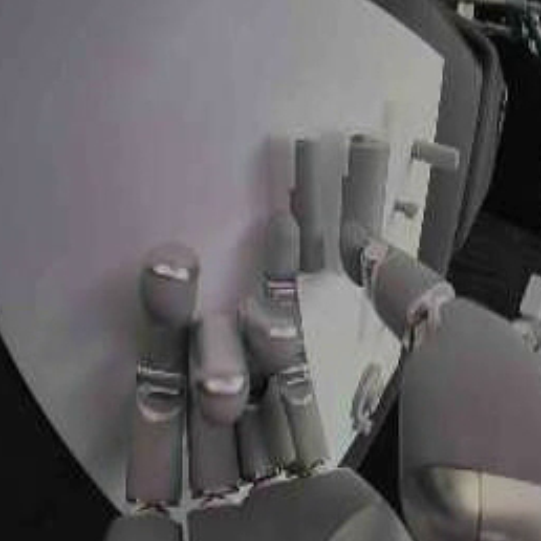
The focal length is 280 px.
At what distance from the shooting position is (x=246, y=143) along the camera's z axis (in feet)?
0.363

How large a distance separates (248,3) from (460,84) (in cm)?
40.3

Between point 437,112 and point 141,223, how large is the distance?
0.315m

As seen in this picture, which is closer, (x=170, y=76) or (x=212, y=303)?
(x=170, y=76)

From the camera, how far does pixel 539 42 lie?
0.598m

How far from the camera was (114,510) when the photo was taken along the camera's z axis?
10.2 cm

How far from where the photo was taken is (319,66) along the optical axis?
125 millimetres

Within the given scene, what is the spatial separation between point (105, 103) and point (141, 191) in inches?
0.97

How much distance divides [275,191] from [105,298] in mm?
77

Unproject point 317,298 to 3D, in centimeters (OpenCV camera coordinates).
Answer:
(3.0, 1.5, 17.9)

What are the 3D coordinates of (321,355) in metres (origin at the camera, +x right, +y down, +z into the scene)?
(0.038, 0.051, 0.203)

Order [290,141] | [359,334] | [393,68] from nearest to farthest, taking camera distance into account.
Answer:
1. [290,141]
2. [393,68]
3. [359,334]

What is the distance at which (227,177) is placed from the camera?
10.9 centimetres

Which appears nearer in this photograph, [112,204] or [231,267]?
[112,204]

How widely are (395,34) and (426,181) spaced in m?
0.164

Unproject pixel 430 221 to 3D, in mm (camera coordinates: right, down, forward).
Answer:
(229, -63, 363)

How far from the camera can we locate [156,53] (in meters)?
0.077

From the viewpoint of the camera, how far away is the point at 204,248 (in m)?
0.110

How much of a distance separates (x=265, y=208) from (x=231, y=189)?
0.067ft

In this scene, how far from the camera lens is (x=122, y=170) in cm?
8.1

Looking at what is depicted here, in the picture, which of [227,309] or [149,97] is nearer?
[149,97]

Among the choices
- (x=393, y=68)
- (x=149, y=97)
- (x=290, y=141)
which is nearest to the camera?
(x=149, y=97)

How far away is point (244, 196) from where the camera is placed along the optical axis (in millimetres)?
117
